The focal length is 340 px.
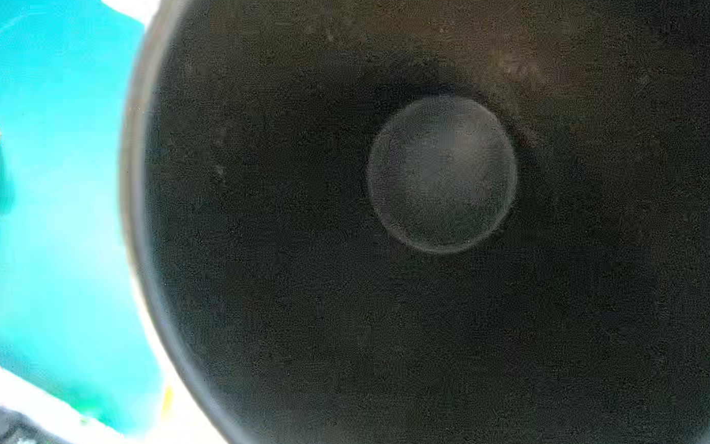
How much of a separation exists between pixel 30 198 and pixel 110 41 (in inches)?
5.97

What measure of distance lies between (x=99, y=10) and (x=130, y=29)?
33 millimetres

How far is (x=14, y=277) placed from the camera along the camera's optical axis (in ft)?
1.166

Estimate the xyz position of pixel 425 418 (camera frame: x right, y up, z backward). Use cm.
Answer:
(1.3, -3.2, -6.2)

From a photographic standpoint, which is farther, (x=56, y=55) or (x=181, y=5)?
(x=56, y=55)

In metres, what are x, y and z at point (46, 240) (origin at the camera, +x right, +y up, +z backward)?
(-0.274, -0.014, -0.344)

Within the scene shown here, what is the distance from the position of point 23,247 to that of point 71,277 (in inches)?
2.14

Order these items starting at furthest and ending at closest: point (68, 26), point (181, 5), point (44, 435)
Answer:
point (44, 435) > point (68, 26) > point (181, 5)

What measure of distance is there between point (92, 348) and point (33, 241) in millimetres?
105

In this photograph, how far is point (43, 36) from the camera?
0.325m

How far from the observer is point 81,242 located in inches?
13.20

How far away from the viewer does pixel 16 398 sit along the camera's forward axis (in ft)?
1.163

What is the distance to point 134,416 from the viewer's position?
33.8 cm

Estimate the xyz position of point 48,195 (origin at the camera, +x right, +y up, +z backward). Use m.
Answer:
(-0.270, 0.023, -0.339)

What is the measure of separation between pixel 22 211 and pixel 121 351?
0.149 m

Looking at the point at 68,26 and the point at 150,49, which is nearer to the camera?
the point at 150,49

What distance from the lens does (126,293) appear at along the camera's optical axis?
12.97 inches

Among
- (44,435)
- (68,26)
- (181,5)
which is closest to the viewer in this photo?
(181,5)

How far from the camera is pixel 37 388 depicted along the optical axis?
359 millimetres

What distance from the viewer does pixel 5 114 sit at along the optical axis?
0.341 meters

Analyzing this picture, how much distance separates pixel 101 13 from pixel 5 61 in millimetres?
104

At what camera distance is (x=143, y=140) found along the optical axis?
4.8cm
